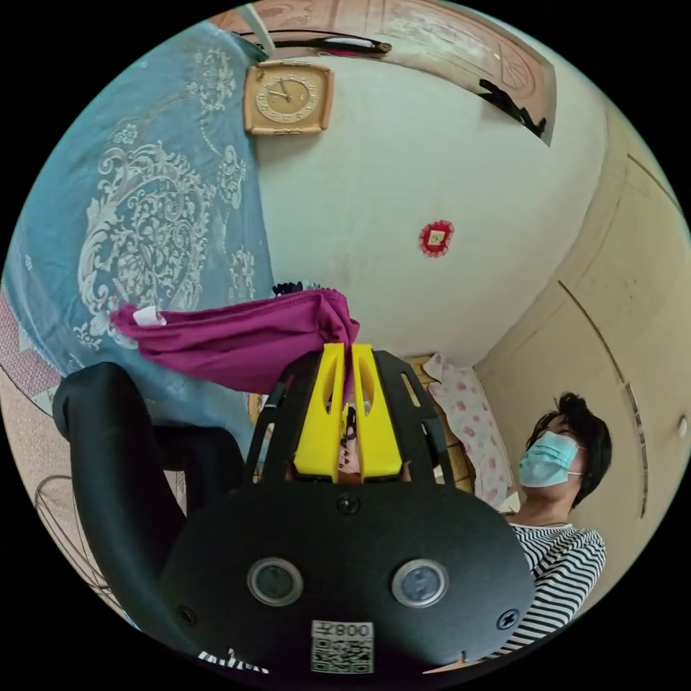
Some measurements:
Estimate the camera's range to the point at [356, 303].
roughly 2.3 m
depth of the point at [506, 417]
roughly 3.1 m
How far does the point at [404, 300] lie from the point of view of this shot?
roughly 2.3 m
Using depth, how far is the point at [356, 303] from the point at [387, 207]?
roughly 1.1 m
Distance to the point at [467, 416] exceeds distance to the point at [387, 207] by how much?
roughly 1.3 m
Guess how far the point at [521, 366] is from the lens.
roughly 2.9 m
